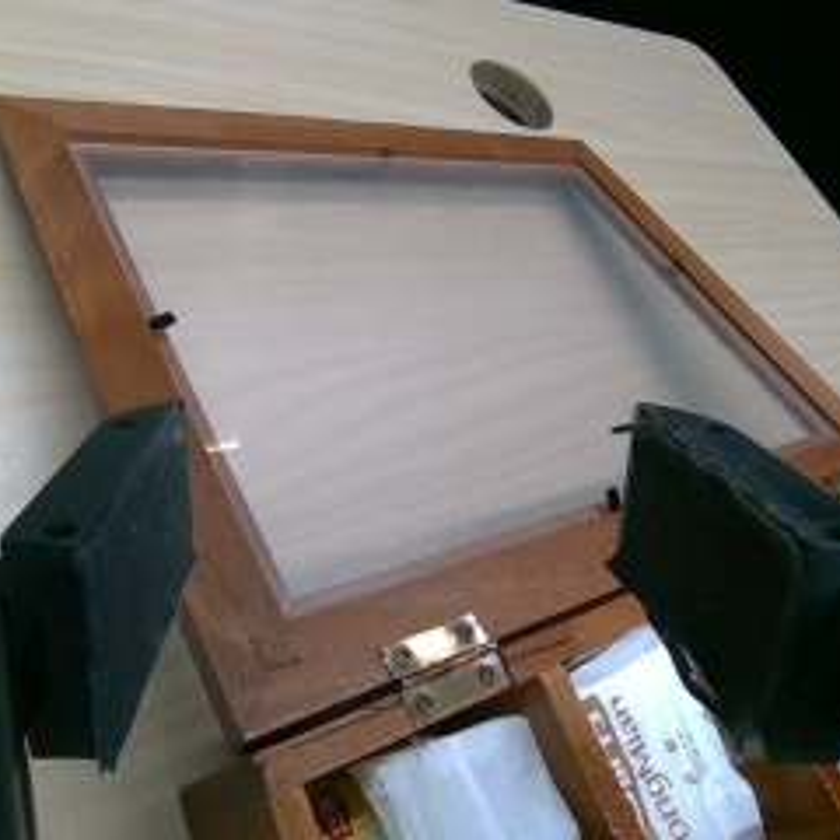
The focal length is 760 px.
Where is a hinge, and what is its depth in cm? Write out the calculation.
Position in the image: (446, 666)
Endpoints: (430, 630), (464, 703)
Size in pixels = sqrt((464 - 430)**2 + (703 - 630)**2) = 81 px
Physical size ~ 1.5 cm
Depth = focal length * physical size / size in pixels = 760 * 1.5 / 81 = 14.1 cm
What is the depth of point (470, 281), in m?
0.291
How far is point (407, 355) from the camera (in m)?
0.256
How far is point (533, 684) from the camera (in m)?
0.152
